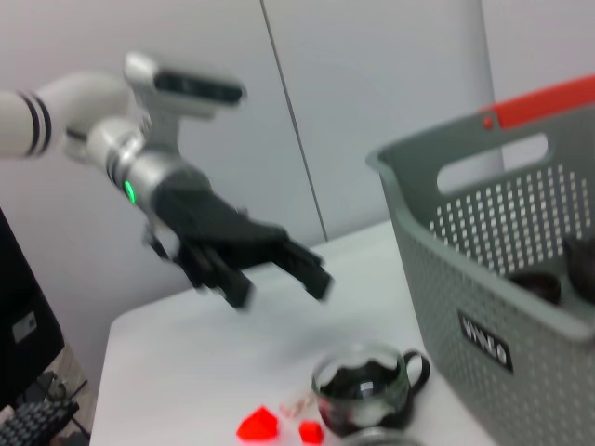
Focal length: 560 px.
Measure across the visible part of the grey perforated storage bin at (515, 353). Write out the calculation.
Physical size: about 25.6 cm
Opposite edges: (481, 111), (481, 422)
Apparent size = 422 - 111 = 311 px
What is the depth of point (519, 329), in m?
0.31
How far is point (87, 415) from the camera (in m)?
1.77
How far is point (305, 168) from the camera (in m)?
0.78
